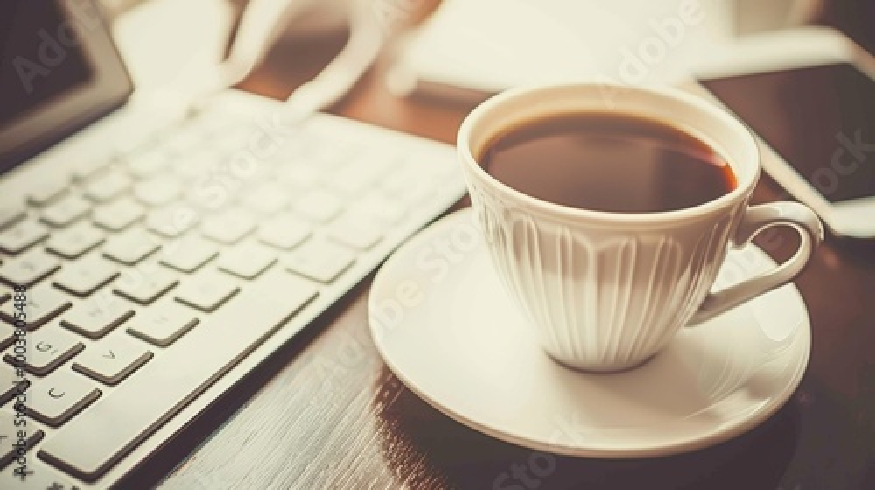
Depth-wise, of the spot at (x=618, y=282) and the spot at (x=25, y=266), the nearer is the spot at (x=618, y=282).
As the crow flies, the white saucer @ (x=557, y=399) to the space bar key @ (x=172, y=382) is 0.118 m.
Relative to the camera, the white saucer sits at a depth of 0.360 m.
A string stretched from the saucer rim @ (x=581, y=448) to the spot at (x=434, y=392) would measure 0.048 m.
